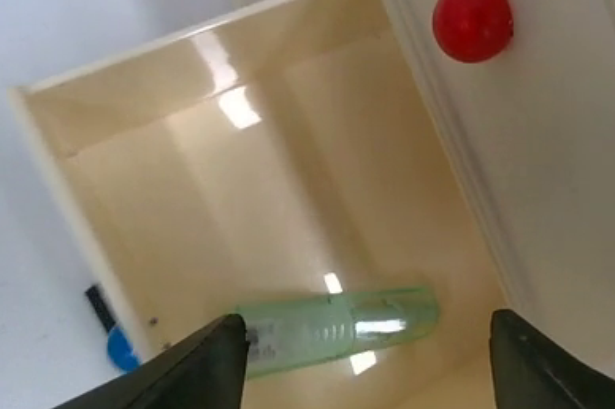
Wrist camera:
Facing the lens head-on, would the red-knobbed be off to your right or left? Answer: Left
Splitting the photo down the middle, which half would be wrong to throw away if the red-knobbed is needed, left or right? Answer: Right
